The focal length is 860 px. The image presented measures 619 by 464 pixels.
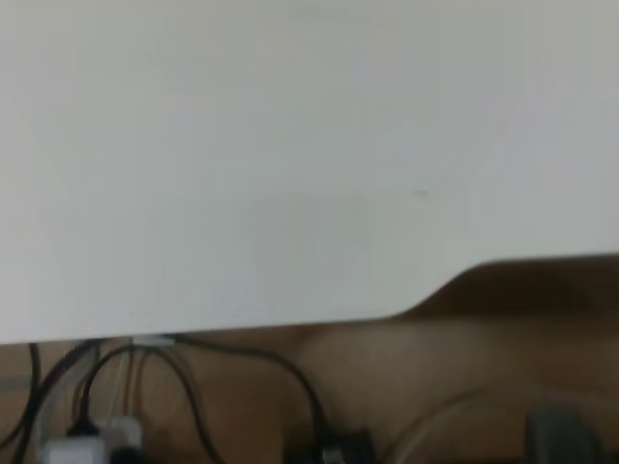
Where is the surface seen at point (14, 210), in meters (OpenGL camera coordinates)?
(-0.143, 0.010, -0.432)

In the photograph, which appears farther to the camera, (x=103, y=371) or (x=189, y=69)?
(x=103, y=371)

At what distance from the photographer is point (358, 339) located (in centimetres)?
104.0

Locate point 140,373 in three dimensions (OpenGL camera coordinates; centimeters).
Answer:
(-20.2, -16.9, -104.2)

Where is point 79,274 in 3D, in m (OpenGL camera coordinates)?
(-0.111, -0.021, -0.428)

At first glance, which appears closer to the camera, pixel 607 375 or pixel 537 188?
pixel 537 188

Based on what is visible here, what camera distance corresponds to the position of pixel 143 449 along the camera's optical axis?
3.394ft

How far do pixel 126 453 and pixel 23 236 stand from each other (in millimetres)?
659

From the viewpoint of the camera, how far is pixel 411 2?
0.436 m

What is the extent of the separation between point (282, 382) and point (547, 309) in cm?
33.9

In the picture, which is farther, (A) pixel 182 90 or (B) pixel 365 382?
(B) pixel 365 382

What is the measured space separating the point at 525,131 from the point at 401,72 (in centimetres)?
6.9

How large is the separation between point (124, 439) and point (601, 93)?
2.534 ft

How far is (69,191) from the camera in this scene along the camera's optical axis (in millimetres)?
432

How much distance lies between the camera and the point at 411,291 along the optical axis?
42.3cm

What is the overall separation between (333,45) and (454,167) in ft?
0.281

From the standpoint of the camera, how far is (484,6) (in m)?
0.435

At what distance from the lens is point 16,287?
42.8 cm

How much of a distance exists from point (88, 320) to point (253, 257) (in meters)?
0.085

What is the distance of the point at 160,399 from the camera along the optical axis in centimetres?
104.1

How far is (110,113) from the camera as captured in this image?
0.436 metres
